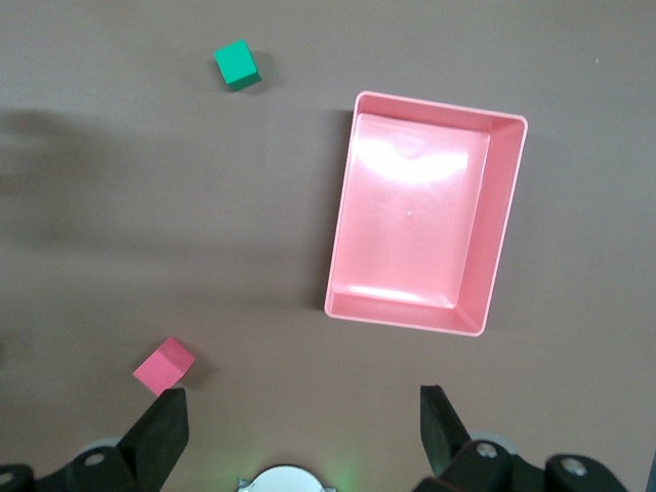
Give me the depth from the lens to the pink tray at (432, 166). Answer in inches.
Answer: ~25.6 in
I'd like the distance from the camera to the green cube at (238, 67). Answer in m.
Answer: ~0.577 m
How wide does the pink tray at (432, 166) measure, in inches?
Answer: ~10.1 in
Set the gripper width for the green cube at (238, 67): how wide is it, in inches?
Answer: ~2.0 in
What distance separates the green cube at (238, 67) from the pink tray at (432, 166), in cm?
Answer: ~33.7 cm
